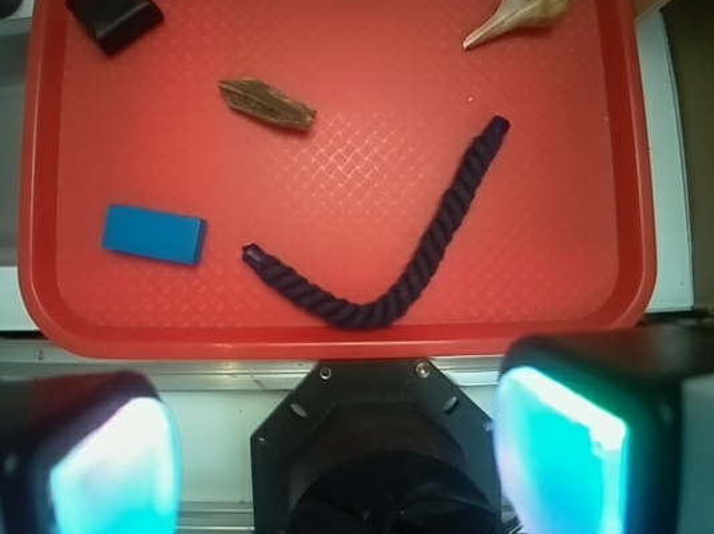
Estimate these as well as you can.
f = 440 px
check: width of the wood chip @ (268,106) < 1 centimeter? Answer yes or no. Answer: No.
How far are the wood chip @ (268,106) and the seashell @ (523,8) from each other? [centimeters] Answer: 19.4 centimeters.
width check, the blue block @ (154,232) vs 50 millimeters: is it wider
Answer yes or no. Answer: No.
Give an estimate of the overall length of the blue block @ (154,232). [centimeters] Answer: 6.5 centimeters.
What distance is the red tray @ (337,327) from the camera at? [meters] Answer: 0.295 meters.
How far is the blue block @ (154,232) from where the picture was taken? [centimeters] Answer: 28.5 centimeters.
